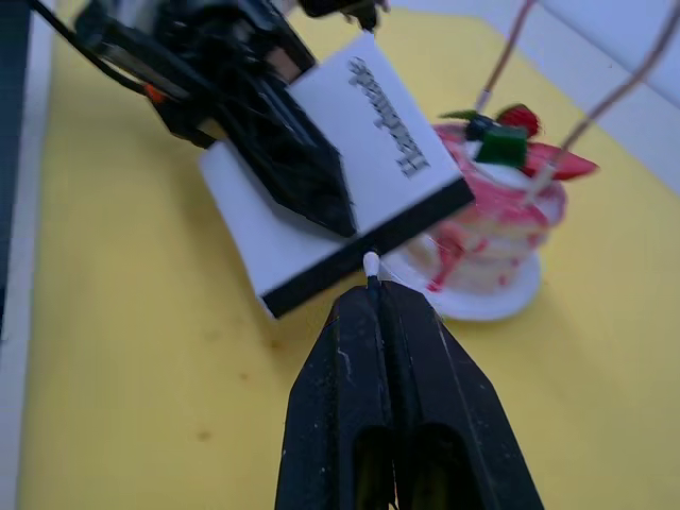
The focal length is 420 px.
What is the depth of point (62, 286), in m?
0.183
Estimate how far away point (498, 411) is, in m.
0.063
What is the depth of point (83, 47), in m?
0.114
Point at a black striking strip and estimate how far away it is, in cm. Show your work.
Pixel: (452, 197)
Edges: (268, 307), (469, 188)
Size in pixels = sqrt((469 - 268)^2 + (307 - 188)^2) = 234 px
Actual size: about 7.8 cm
Depth = focal length * actual size / size in pixels = 420 * 7.8 / 234 = 14.0 cm
